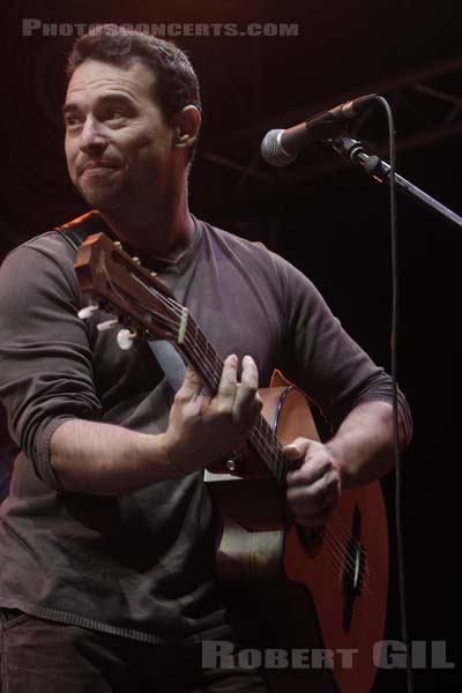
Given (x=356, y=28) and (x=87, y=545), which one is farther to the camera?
(x=356, y=28)

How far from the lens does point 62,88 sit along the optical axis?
32.3ft

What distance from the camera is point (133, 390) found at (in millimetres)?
4648

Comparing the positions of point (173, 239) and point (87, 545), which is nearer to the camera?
point (87, 545)

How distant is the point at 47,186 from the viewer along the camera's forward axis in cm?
998

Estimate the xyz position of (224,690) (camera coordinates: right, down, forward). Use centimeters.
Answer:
(-2, 89, 463)

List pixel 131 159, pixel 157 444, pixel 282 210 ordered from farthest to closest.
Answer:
pixel 282 210 > pixel 131 159 > pixel 157 444

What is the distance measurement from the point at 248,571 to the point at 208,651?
237 millimetres

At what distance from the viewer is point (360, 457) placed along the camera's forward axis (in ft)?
17.4

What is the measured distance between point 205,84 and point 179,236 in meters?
5.08

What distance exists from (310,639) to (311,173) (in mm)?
6778

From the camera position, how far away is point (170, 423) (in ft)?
12.6

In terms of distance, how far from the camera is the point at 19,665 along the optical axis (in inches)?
165

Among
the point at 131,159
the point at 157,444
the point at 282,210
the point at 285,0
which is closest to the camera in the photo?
the point at 157,444

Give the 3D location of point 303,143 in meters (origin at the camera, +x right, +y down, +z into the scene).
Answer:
(0.19, -0.54, 4.76)

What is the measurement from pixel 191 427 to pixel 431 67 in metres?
7.02

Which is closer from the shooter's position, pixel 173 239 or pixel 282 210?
pixel 173 239

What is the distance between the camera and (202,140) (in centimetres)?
1091

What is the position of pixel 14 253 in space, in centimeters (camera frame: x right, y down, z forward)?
(-55, -24, 459)

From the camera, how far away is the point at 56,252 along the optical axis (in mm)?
4520

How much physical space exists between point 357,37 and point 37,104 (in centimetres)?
196

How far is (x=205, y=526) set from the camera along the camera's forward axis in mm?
4699

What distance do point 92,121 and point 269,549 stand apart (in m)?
1.26
